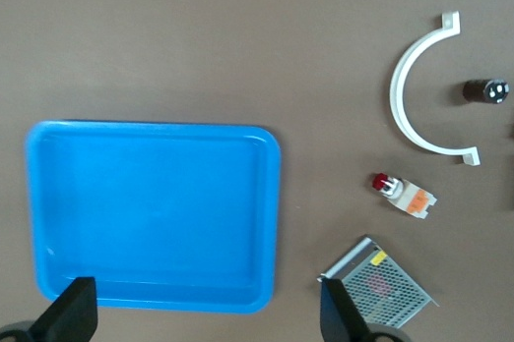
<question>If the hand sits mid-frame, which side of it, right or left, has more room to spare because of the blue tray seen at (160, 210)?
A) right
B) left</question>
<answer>A) right</answer>
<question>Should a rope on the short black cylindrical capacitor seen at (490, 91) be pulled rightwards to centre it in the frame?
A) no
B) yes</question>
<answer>A) no</answer>
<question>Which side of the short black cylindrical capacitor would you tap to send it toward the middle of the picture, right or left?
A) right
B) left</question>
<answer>A) right</answer>
